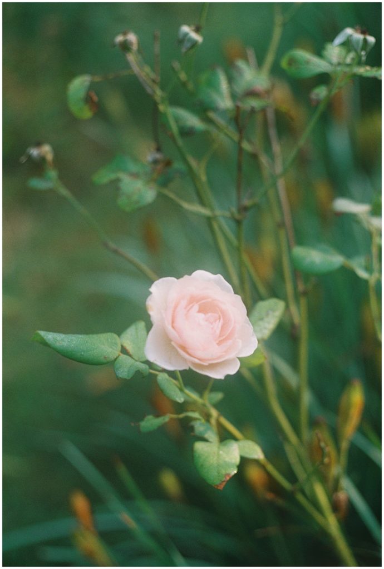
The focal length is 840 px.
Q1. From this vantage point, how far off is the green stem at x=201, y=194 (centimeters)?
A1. Roughly 58.3 cm from the viewpoint.

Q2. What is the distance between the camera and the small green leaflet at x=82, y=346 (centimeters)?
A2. Roughly 46.9 cm from the viewpoint.

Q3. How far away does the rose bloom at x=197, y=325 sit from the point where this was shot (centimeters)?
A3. It's about 46.1 cm away.

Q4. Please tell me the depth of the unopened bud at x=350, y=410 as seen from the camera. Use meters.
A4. Depth: 0.623 m.

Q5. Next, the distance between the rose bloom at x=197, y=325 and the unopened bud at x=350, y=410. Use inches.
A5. roughly 8.3 in

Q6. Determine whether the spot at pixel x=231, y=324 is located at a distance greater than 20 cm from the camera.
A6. yes

